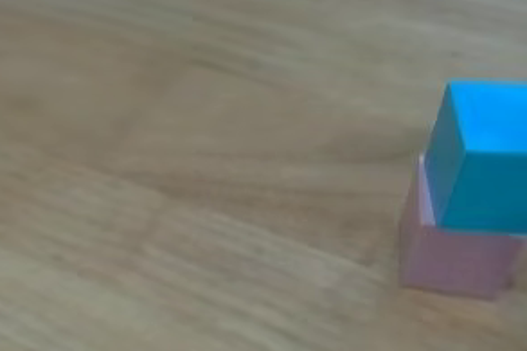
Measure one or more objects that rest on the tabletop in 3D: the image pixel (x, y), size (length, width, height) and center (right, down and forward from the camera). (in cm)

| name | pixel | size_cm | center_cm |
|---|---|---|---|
| pink cube | [434, 258] | [3.6, 1.7, 2.9] | [5.5, 2.5, 21.9] |

